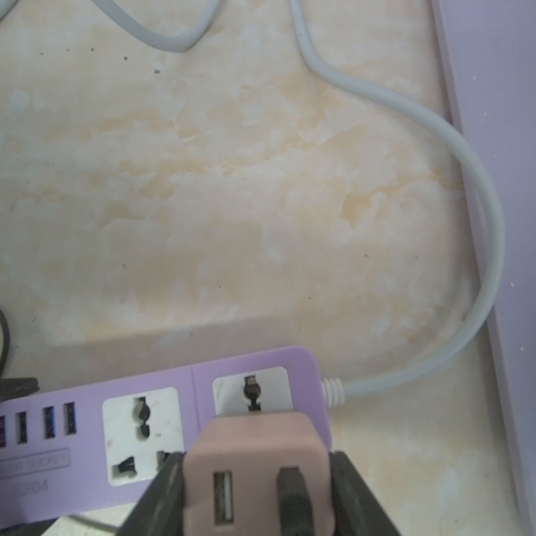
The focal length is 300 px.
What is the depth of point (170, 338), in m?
0.16
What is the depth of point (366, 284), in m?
0.16
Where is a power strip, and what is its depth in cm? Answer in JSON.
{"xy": [78, 445], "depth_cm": 11.9}
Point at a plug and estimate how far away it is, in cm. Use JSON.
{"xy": [257, 462], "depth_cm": 7.4}
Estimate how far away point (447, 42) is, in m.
0.17
